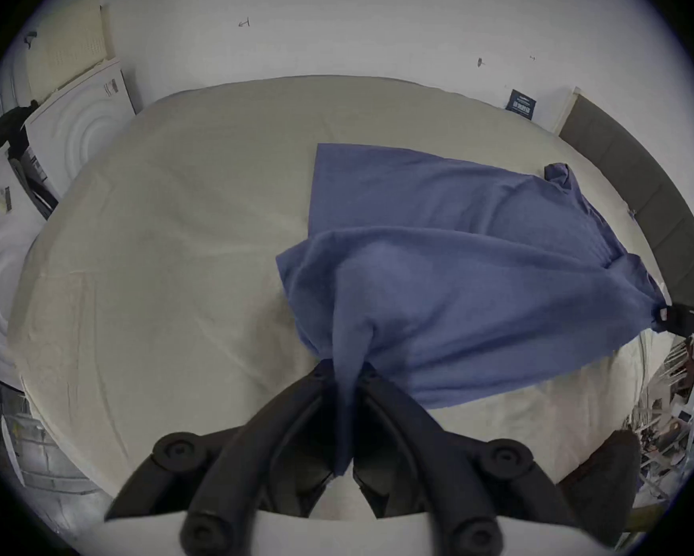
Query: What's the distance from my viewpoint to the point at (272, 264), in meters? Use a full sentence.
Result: The camera sees the point at (272, 264) at a depth of 0.193m.
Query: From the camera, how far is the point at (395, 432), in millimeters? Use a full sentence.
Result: The camera is separated from the point at (395, 432) by 59mm.
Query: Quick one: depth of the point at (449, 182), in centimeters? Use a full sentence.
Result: The camera is separated from the point at (449, 182) by 25.2cm.
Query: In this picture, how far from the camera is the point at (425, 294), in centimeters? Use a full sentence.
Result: Relative to the camera, the point at (425, 294) sits at a depth of 17.7cm.
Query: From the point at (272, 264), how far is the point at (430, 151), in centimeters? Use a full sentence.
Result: The distance separating the point at (272, 264) and the point at (430, 151) is roughly 30.2cm.
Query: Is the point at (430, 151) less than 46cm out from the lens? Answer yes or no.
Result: yes
